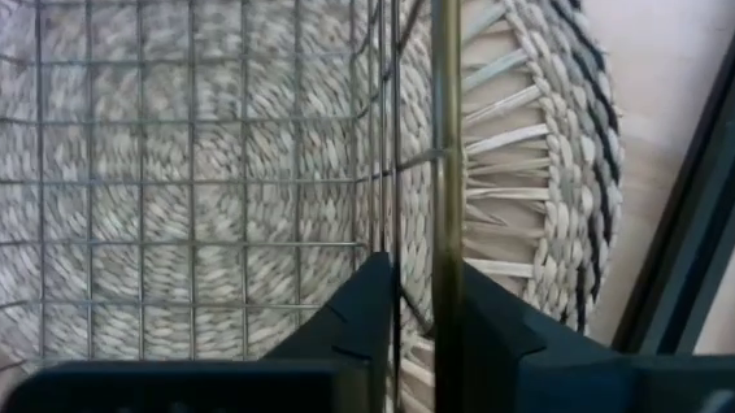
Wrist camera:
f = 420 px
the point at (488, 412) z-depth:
7.2 centimetres.
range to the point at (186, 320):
20.8 centimetres.
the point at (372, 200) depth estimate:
19.7 centimetres.
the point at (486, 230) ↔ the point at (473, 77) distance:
7.0 centimetres.
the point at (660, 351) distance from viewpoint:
17.5 centimetres.
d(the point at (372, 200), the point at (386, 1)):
9.1 centimetres.
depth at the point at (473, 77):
19.1 centimetres.
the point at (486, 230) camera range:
19.3 centimetres.
